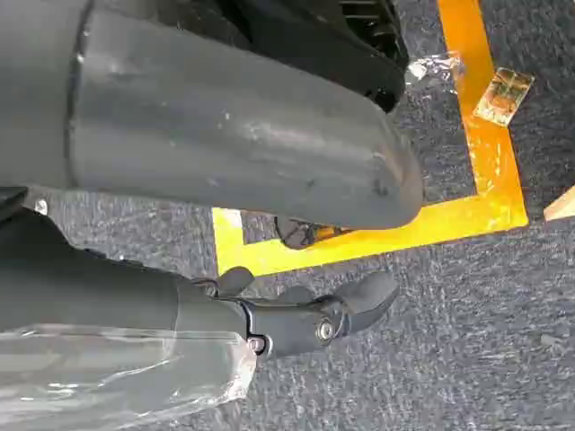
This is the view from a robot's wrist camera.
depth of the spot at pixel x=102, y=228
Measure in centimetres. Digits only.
91.8
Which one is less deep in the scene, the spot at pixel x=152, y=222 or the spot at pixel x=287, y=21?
spot at pixel x=287, y=21
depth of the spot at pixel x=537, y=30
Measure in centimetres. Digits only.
69.1
